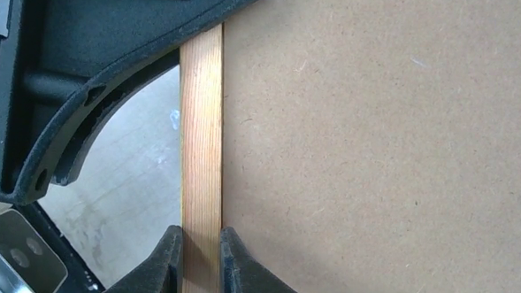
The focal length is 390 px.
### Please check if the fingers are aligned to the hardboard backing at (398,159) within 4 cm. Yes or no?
no

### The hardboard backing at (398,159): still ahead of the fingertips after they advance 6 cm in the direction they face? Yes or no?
no

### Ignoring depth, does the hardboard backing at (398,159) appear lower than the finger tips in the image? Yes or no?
no

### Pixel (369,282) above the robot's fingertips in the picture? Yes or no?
no

